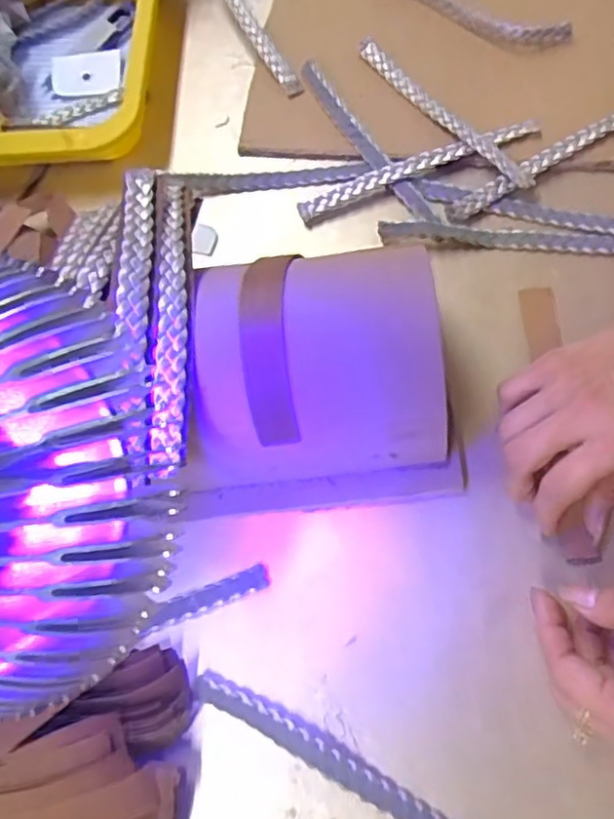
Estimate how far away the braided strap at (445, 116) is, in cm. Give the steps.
Edges: (360, 45), (531, 186)
Actual size ≈ 15.7 cm
Apparent size = √((531 − 360)² + (186 − 45)²) = 222 px
Focal length ≈ 630 px
Depth = focal length × actual size ÷ apparent size = 630 × 15.7 ÷ 222 = 44.6 cm
